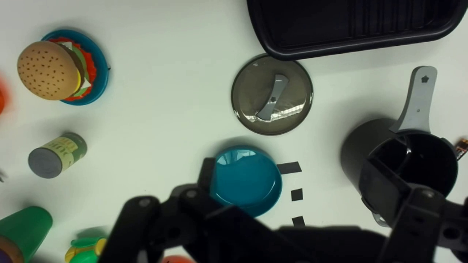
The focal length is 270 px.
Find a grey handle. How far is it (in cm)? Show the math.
Position in the image: (282, 80)
Edge pixels: (262, 119), (283, 75)
Apparent size = √((283 - 262)² + (119 - 75)²) = 49 px
Real size ≈ 6.7 cm
Depth = focal length · real size / apparent size = 270 · 6.7 / 49 = 36.9 cm
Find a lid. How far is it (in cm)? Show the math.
Position in the image: (272, 94)
Edge pixels: (232, 88), (310, 104)
Apparent size = √((310 - 232)² + (104 - 88)²) = 80 px
Real size ≈ 11.1 cm
Depth = focal length · real size / apparent size = 270 · 11.1 / 80 = 37.5 cm
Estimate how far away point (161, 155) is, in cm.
40.5
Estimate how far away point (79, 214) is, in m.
0.44
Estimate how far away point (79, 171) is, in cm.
41.6
